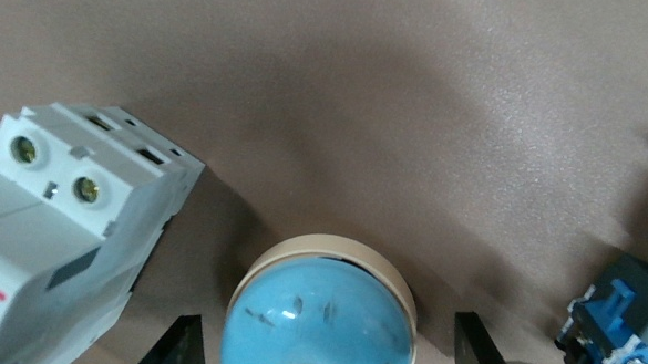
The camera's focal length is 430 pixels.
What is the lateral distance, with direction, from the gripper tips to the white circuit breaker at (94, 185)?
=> Best guess: 5.3cm to the left.
